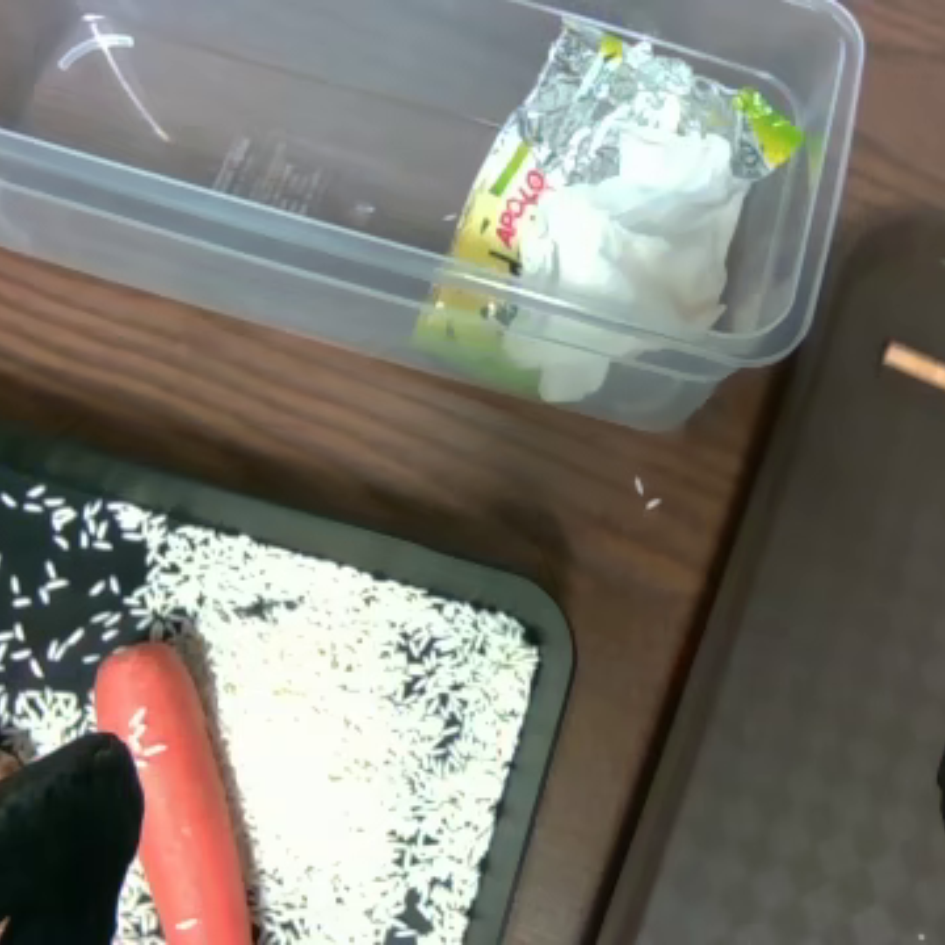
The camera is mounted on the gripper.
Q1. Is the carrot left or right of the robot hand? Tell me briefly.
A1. Left, that's it.

